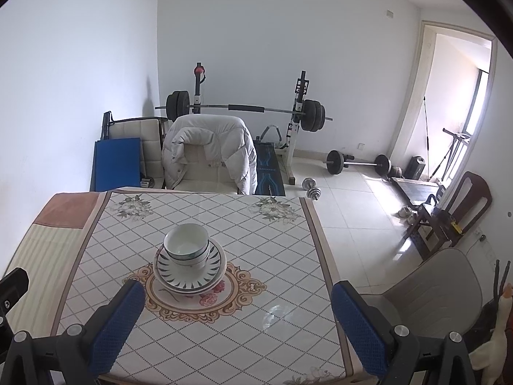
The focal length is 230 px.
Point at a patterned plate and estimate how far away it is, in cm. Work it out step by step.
Pixel: (189, 271)
Endpoints: (155, 272), (226, 263)
Apparent span = √((226 − 155)² + (272 − 263)²) = 72 px
True span ≈ 19.4 cm
Distance from the camera = focal length × true span ÷ apparent span = 230 × 19.4 ÷ 72 = 62.0 cm
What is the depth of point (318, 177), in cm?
233.3
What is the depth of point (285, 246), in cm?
70.8
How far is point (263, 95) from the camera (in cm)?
212.5
